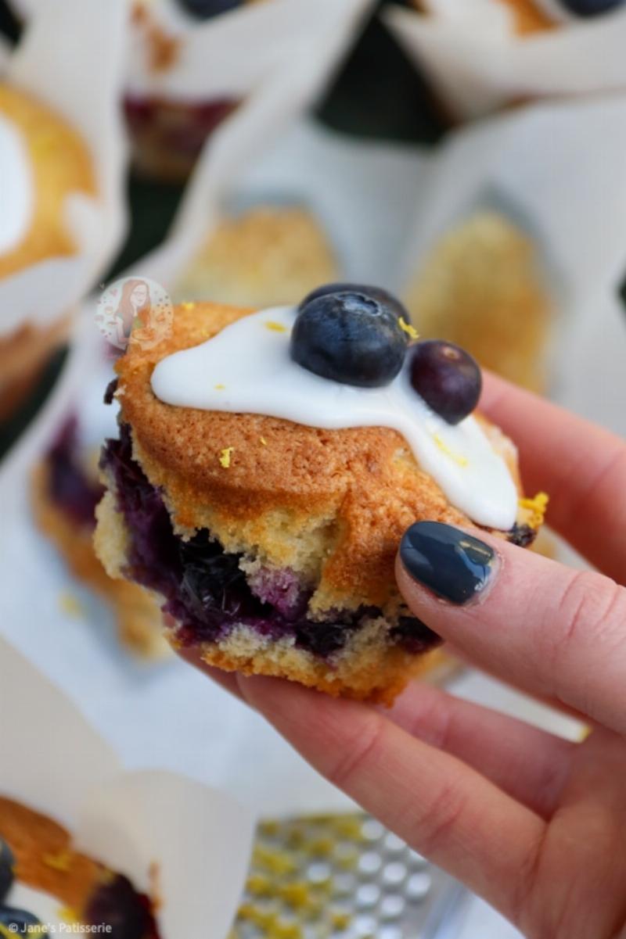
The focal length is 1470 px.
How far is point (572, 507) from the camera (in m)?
0.31
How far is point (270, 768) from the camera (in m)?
0.34
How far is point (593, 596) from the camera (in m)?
0.23
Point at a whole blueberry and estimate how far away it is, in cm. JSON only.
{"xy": [349, 340], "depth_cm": 23.0}
